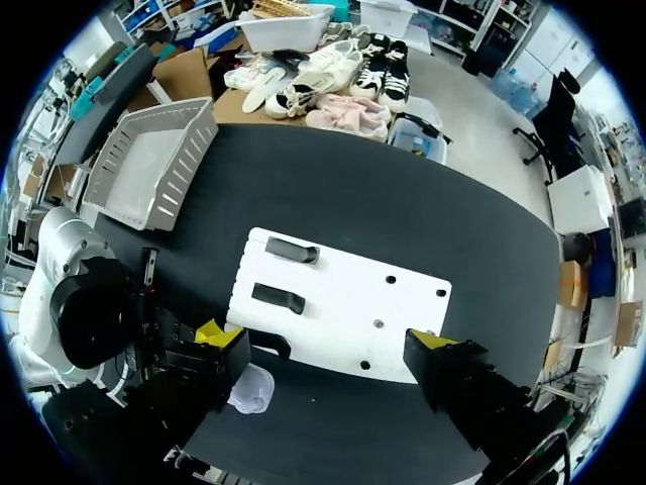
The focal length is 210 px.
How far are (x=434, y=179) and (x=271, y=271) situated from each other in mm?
292

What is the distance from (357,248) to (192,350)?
25.1 cm

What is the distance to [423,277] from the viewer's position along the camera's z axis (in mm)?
274

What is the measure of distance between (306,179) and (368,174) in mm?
95

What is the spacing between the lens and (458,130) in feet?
3.94

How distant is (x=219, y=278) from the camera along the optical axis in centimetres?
28.1

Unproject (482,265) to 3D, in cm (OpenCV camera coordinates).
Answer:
(25.7, 1.9, 28.5)

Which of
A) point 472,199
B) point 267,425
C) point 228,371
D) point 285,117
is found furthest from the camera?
point 285,117

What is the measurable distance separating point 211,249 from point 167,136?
12.58 inches

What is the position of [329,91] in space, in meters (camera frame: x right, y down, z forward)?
(0.007, -0.546, 0.565)

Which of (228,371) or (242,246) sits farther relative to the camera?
(242,246)

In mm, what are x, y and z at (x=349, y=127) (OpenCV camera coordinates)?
(60, -341, 503)

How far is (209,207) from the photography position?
298 millimetres

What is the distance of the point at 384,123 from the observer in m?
0.50

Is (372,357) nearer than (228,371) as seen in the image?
No

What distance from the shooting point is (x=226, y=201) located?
299 millimetres

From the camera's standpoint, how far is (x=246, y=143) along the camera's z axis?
1.036 ft

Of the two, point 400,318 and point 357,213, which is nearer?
point 400,318

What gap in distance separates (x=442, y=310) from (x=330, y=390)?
19.7cm

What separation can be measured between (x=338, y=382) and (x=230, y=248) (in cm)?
24.7

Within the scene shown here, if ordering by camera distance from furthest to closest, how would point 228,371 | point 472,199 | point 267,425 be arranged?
point 472,199 > point 267,425 > point 228,371

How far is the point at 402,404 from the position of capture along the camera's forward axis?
254mm

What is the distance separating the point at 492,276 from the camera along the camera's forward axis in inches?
11.09
